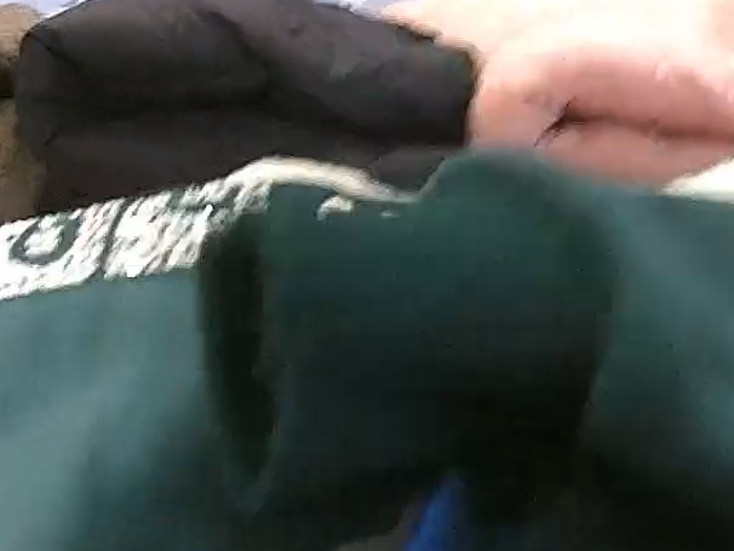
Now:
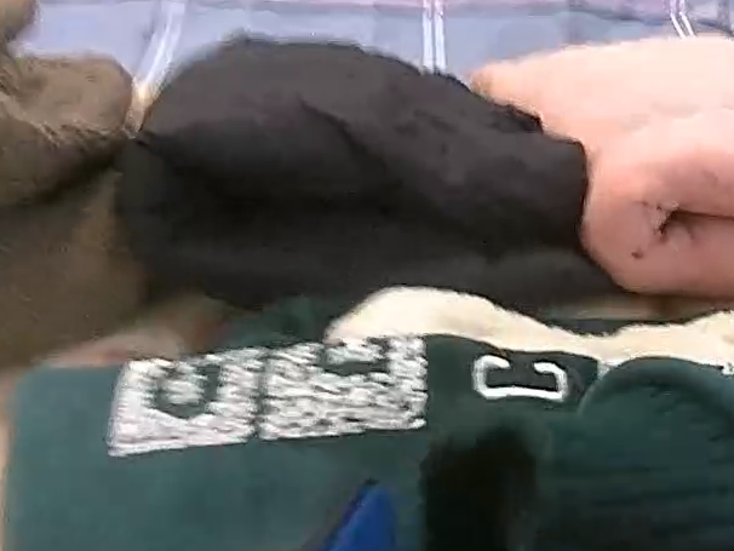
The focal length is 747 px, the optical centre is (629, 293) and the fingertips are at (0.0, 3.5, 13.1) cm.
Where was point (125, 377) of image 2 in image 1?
out of view
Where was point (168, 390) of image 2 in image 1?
[29, 244]
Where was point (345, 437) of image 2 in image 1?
[182, 267]
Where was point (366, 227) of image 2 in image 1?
[253, 124]
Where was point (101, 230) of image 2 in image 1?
[2, 146]
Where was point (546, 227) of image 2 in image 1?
[434, 126]
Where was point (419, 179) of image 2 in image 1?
[305, 75]
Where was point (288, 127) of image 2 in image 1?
[178, 27]
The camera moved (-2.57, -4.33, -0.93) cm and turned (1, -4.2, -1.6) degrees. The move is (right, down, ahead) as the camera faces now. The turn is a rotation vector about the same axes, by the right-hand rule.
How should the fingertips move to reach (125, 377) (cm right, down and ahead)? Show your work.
Same point in image 1: out of view, so can't triangulate
Depth: about 18.4 cm
Right of the camera: about -15.0 cm
Down from the camera: about 2.5 cm
From the fingertips = (right, down, depth) - fingertips = (-15.0, 2.5, 18.4) - (0.0, 3.5, 13.1) = (-15.0, -1.0, 5.3) cm
Between the fingers? no
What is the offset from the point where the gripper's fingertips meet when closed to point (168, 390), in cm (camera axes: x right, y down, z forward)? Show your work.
Same point in image 1: (29, 244)
Lens distortion: too large to triangulate
Depth: about 18.3 cm
Right of the camera: about -13.2 cm
Down from the camera: about 2.8 cm
From the fingertips = (right, down, depth) - fingertips = (-13.2, 2.8, 18.3) - (0.0, 3.5, 13.1) = (-13.2, -0.7, 5.2) cm
Between the fingers? no
